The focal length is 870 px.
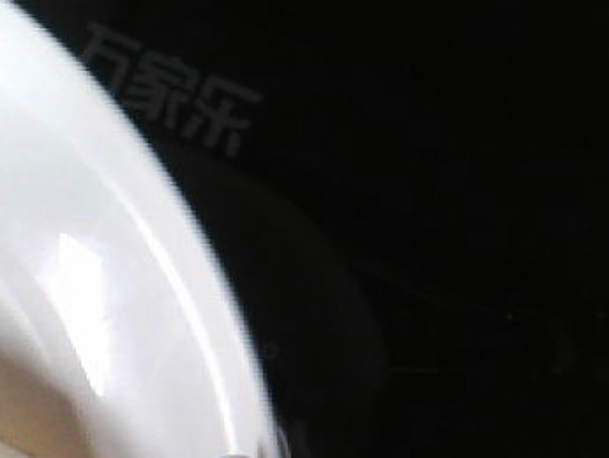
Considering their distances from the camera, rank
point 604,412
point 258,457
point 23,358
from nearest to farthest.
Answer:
point 258,457
point 23,358
point 604,412

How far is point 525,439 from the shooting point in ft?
0.557

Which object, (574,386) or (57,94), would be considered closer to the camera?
(57,94)

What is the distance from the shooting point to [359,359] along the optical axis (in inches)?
6.92

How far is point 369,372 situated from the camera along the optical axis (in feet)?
0.575

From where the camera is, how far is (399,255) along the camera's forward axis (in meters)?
0.178

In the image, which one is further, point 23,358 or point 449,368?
point 449,368

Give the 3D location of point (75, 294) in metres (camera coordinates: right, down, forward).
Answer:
(-0.034, 0.010, 0.128)

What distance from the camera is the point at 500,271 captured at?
17.5cm

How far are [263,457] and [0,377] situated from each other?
0.168 ft

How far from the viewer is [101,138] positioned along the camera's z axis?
0.123 m

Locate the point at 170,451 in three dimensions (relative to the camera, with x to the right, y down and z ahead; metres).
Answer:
(-0.019, 0.032, 0.121)

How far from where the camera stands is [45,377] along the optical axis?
130 mm

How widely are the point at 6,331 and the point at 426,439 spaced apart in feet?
0.279

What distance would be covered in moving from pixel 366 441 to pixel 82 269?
0.244ft

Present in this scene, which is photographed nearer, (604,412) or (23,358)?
(23,358)

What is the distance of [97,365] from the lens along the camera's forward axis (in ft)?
0.415

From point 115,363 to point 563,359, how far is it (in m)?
0.090

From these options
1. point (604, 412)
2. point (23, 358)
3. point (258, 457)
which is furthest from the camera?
point (604, 412)

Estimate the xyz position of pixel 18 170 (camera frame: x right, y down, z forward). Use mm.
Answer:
(-43, -9, 129)

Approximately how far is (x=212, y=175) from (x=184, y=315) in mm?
70

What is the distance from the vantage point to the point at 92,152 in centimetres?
12.4
